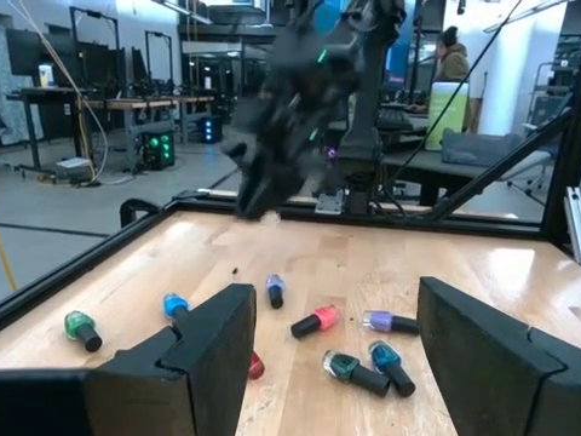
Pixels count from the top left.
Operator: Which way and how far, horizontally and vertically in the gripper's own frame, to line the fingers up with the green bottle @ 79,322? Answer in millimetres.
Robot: Left 228 millimetres and down 170 millimetres
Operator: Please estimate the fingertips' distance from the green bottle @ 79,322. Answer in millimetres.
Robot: About 367 millimetres
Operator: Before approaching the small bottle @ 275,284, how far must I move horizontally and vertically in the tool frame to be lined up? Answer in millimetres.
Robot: Left 40 millimetres and down 180 millimetres
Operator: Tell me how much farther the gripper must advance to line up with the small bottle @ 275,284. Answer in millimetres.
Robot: About 331 millimetres
